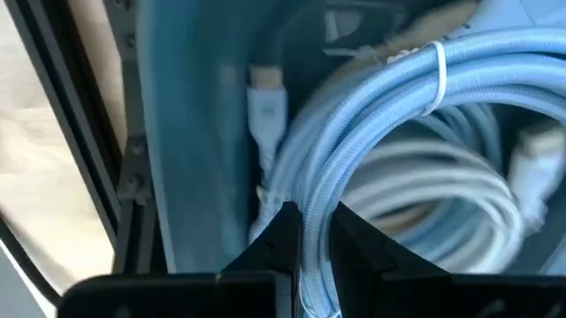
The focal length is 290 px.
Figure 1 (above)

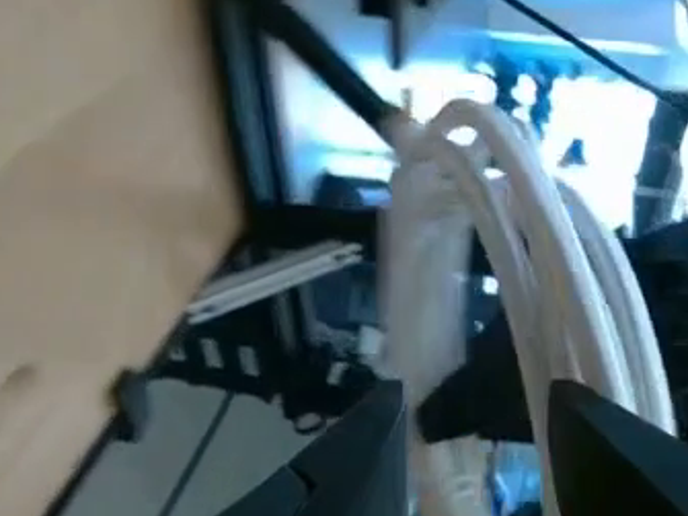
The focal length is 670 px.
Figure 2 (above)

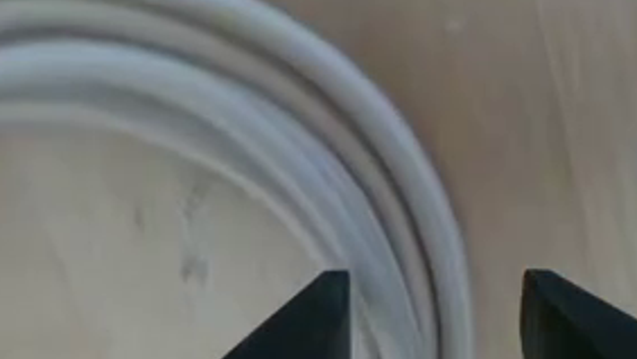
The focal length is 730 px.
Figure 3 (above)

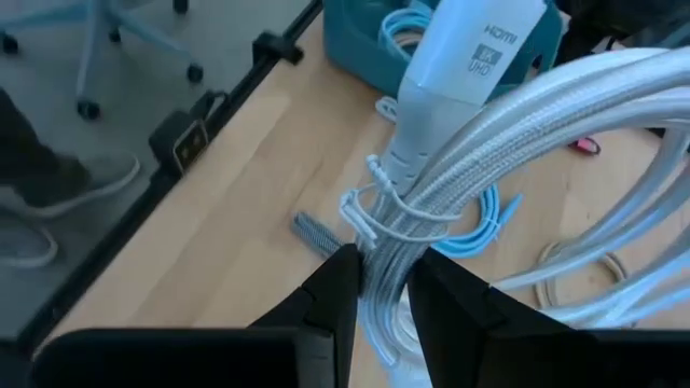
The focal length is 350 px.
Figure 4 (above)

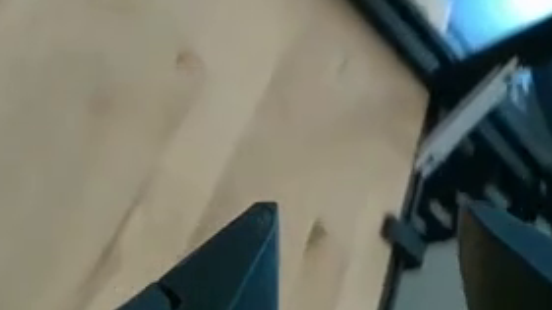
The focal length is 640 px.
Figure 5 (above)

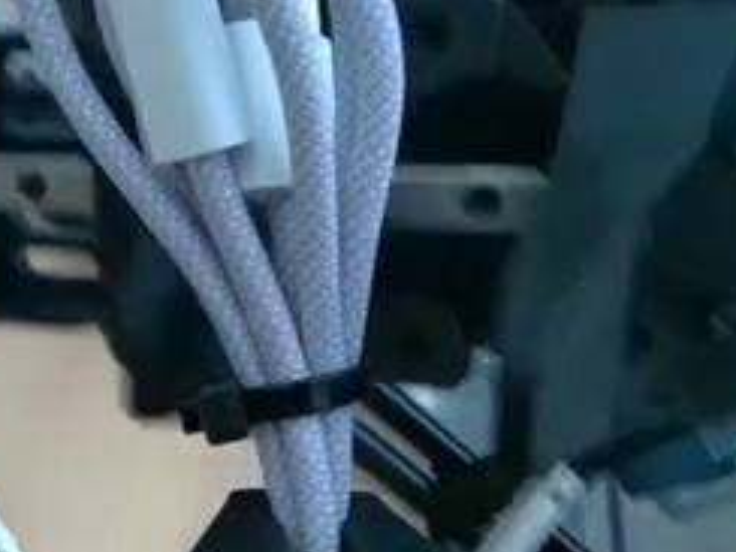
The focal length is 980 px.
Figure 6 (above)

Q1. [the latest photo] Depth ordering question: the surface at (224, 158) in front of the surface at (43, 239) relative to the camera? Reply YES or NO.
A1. YES

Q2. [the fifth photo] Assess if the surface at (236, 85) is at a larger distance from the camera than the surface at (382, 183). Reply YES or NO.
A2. NO

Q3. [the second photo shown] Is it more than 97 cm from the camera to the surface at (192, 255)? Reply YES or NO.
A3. NO

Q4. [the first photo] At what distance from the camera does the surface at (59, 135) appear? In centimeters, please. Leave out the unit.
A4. 22.3

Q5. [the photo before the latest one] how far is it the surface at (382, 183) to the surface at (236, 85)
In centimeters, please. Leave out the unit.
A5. 18.1

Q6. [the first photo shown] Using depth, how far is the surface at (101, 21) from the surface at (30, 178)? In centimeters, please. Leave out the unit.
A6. 15.6

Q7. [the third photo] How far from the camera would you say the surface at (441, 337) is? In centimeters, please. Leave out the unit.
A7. 13.2

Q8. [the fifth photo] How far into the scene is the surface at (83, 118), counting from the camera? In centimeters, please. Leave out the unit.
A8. 41.7

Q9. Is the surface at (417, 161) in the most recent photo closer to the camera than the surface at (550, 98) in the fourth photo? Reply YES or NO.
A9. NO

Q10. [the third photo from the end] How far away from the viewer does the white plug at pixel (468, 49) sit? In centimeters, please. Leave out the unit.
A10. 9.2

